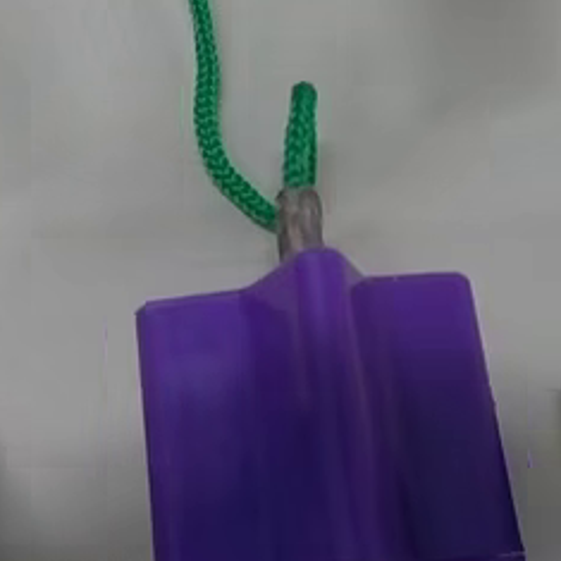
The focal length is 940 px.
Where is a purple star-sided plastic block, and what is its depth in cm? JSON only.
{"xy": [323, 442], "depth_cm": 8.3}
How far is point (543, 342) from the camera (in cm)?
10.7
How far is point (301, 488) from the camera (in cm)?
8.4
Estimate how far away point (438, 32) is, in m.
0.12
